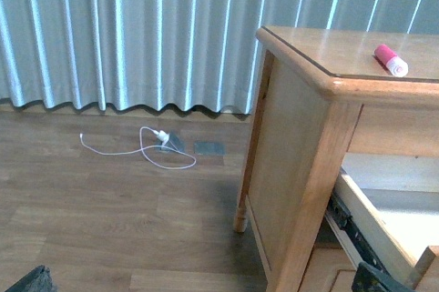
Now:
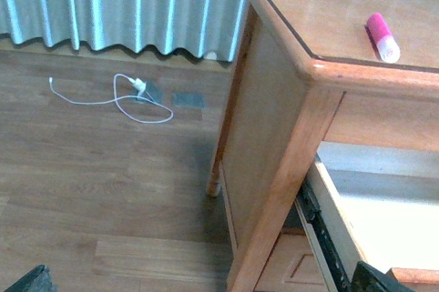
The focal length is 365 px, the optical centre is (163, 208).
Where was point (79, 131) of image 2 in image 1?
[109, 178]
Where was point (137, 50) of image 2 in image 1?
[158, 108]
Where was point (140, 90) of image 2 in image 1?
[164, 141]
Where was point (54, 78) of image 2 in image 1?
[84, 134]
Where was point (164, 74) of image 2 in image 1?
[185, 127]
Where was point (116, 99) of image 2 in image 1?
[142, 149]
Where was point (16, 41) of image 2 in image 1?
[49, 106]
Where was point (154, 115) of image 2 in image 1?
[178, 162]
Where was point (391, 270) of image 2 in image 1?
[428, 248]
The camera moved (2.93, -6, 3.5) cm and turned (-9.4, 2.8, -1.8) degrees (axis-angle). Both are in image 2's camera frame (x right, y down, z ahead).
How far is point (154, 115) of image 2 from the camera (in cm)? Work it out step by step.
In image 1: (178, 162)
Lens distortion: small
Without the rotation = (178, 162) rotated by (9.4, -2.8, 1.8) degrees = (163, 100)
Disparity in y = 100 - 115 = -15 px
Pixels from centre = 100 - 208 = -108 px
Depth = (focal length * move down - pixels from centre * move ahead) / disparity = (365 * (-6) - (-108) * 3.5) / (-15) = (-2190 - (-378)) / (-15) = -1812 / (-15) = 120.8 cm
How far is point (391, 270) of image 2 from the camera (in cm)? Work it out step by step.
In image 1: (428, 248)
Lens distortion: small
Without the rotation = (428, 248) rotated by (9.4, -2.8, 1.8) degrees = (400, 195)
Disparity in y = 195 - 270 = -75 px
Pixels from centre = 195 - 208 = -13 px
Depth = (focal length * move down - pixels from centre * move ahead) / disparity = (365 * (-6) - (-13) * 3.5) / (-75) = (-2190 - (-45.5)) / (-75) = -2144.5 / (-75) = 28.6 cm
